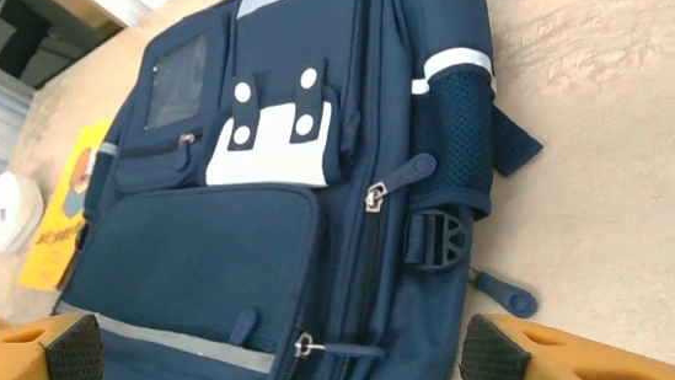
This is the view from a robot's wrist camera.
Decreasing the gripper's distance from the zipper located at <187, 139> requires a lateral move to the left.
If the bag located at <290, 183> were picked up and set down at the zipper located at <187, 139>, it would have traveled across the image to the left.
